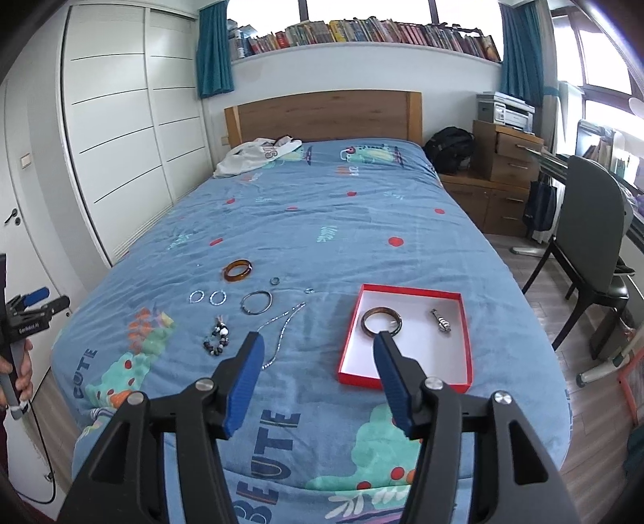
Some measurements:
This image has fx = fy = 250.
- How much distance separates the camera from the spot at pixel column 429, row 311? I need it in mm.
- Maybe 450 millimeters.
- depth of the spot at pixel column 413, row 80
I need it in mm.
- 1338 millimeters.
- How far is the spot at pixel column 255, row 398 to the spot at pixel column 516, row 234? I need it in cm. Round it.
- They're about 213 centimeters apart.
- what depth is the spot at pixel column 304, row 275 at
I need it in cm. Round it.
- Its depth is about 58 centimeters.
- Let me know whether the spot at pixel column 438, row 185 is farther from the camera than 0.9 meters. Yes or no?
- Yes
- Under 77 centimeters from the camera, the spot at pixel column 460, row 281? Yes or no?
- Yes
